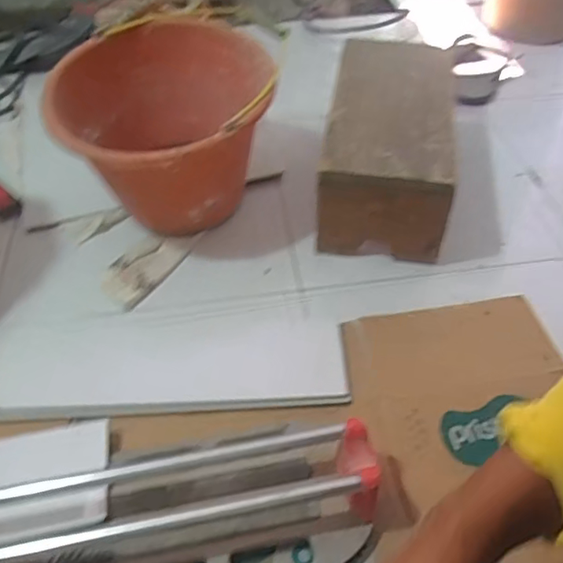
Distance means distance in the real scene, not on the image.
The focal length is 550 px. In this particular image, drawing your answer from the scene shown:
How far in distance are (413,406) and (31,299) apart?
511 millimetres

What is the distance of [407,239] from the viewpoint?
2.381 ft

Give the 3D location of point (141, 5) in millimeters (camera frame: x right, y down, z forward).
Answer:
(-277, -549, 1086)

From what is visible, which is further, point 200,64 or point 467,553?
point 200,64

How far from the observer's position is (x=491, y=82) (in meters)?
1.047

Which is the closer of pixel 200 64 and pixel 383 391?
pixel 383 391

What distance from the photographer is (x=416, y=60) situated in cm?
81.6

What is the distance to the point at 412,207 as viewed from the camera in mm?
682

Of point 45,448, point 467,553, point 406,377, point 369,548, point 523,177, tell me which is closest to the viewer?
point 467,553

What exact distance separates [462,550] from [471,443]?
0.836ft

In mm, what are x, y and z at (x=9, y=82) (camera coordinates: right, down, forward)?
(-528, -386, 1062)

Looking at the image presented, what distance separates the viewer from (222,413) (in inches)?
23.60

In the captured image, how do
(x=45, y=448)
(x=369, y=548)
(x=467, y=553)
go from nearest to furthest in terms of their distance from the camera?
(x=467, y=553) → (x=369, y=548) → (x=45, y=448)

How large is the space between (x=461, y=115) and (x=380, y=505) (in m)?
0.717

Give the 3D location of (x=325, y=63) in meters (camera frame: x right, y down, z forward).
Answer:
(0.093, -0.457, 1.145)

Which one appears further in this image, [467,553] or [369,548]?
[369,548]

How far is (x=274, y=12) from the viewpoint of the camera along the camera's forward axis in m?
1.409

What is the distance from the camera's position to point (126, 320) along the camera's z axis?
70.6 centimetres

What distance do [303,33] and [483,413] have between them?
88.7 cm

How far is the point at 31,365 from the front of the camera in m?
0.684

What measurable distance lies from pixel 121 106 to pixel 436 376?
1.881ft

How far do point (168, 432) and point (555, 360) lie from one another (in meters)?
0.451

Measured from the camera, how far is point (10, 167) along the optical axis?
2.993 ft
